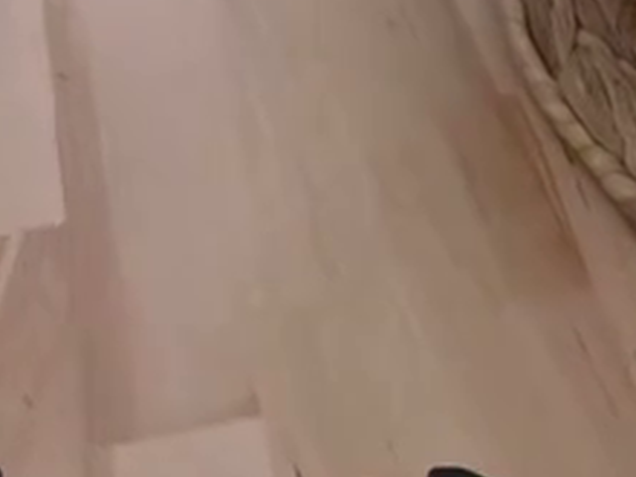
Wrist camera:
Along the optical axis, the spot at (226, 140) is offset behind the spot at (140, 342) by 4.5 cm.
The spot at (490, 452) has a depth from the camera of 23.6 cm.
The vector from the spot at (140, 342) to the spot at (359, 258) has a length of 6.6 cm.
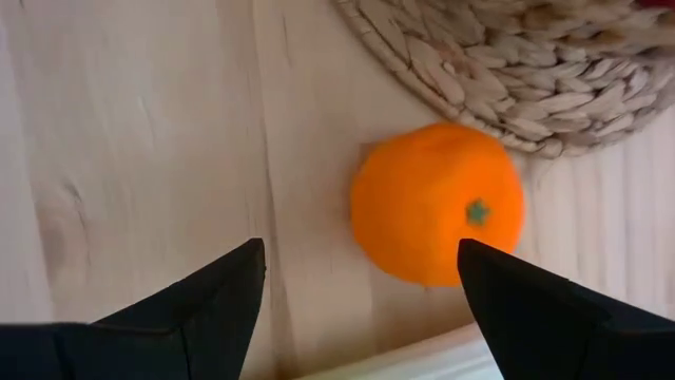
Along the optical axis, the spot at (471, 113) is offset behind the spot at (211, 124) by 3.7 cm.
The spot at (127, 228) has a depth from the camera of 14.1 cm.
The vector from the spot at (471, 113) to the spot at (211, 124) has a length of 13.5 cm.
